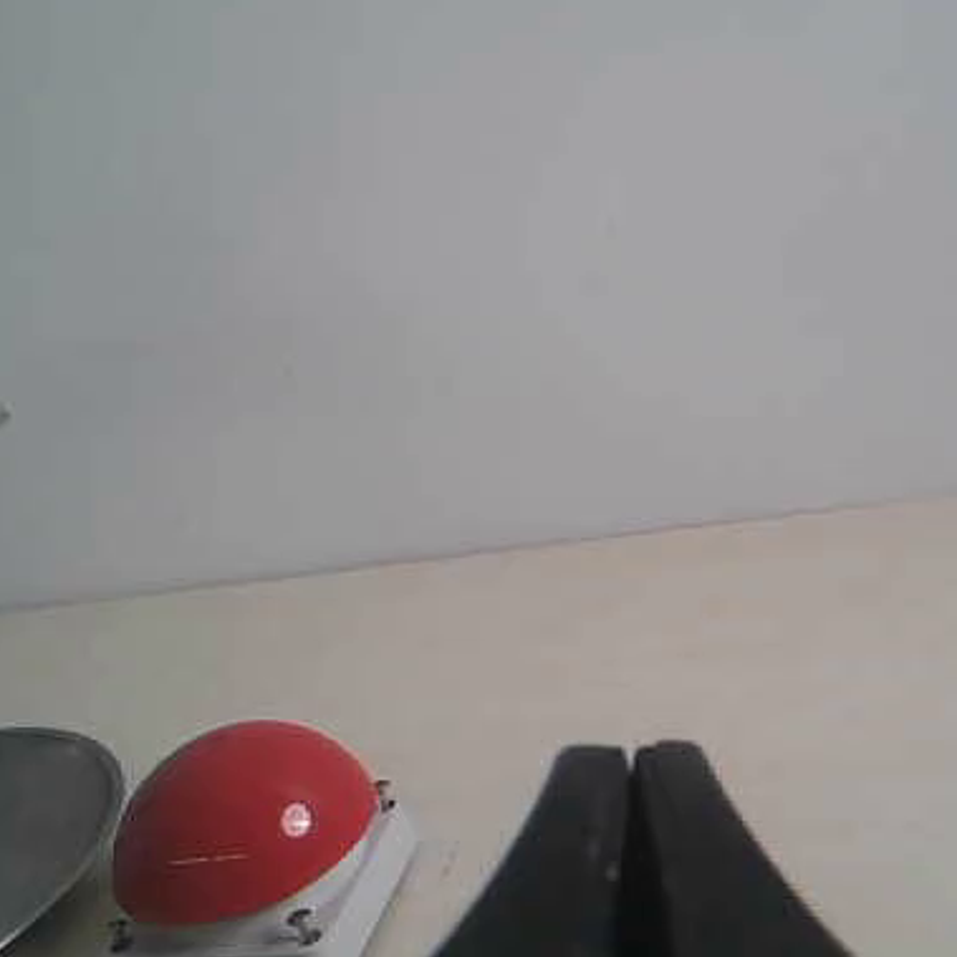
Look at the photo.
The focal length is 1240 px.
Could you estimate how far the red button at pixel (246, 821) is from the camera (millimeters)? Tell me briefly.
Maybe 411 millimeters.
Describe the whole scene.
A pale, light wood-like surface meets a plain grey wall. At the lower left is a red dome-shaped button on a white base, next to part of a rounded grey object cut off by the edge of the photo. Two dark gripper fingers reach in from the bottom, right of centre.
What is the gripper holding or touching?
Nothing; its jaws look closed and empty.
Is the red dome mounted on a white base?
Yes, the red dome sits on a white base.
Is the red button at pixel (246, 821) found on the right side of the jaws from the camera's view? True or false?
false
